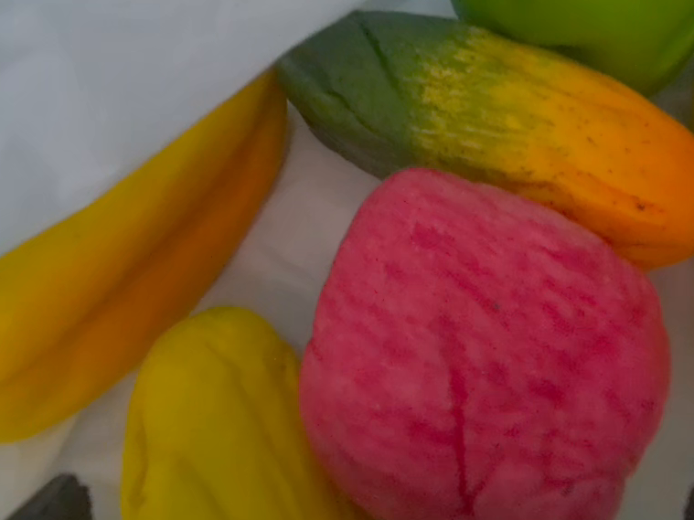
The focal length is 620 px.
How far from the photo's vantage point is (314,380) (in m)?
0.111

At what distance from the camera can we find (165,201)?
0.478 ft

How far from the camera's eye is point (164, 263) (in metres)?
0.155

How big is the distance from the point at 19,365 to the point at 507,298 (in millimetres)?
108

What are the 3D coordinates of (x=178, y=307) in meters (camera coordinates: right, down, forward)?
(-0.041, 0.010, 0.161)

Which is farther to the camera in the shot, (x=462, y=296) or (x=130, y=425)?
(x=130, y=425)

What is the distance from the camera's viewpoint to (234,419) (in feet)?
0.408

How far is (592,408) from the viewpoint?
0.101m

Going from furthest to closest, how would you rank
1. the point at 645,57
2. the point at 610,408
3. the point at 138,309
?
the point at 138,309 > the point at 645,57 > the point at 610,408

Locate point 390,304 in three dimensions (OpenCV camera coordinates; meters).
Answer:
(0.008, 0.007, 0.107)

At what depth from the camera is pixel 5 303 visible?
140mm

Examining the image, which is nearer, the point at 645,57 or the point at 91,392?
the point at 645,57

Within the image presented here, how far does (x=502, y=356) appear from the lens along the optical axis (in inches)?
4.03

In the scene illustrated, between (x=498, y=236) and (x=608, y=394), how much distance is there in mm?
29

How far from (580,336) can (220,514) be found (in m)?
0.069

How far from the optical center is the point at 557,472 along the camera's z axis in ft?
0.334

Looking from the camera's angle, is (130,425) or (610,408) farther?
(130,425)

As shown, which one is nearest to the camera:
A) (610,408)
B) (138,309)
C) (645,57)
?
(610,408)

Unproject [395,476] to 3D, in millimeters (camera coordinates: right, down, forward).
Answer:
(9, 32, 107)

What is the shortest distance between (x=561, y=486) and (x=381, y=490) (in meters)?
0.029

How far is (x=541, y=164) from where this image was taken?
0.392ft

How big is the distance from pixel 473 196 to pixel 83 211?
8.9 cm

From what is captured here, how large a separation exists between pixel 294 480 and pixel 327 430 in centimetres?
1.6
